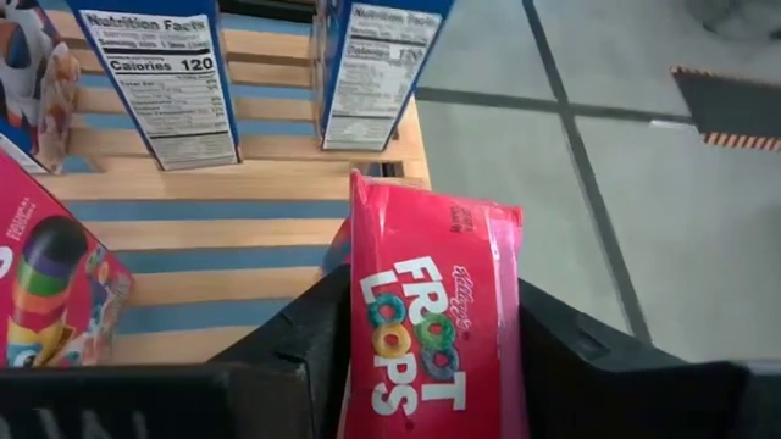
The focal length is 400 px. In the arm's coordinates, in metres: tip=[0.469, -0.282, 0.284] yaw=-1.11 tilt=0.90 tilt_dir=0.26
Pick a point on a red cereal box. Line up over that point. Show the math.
Red cereal box: pixel (433, 329)
Spot straight below the gripper: (426, 285)
Error right in the picture ≈ -0.008 m
Error up in the picture ≈ -0.019 m
Picture right, in the arm's axes = (cos(yaw), sin(yaw)) = (cos(-1.11), sin(-1.11)) = (0.445, -0.896)
Picture up, in the arm's axes = (-sin(yaw), cos(yaw)) = (0.896, 0.445)
Move = error right × picture right + error up × picture up = -0.008 × (0.445, -0.896) + (-0.019) × (0.896, 0.445) = (-0.021, -0.001) m
Target = tip + move = (0.469, -0.282) + (-0.021, -0.001) = (0.448, -0.283) m
Length of the move = √((-0.021)² + (-0.001)²) = 0.021 m
Lined up to begin with (within 0.02 m)? 0.021 ≥ 0.02, so no
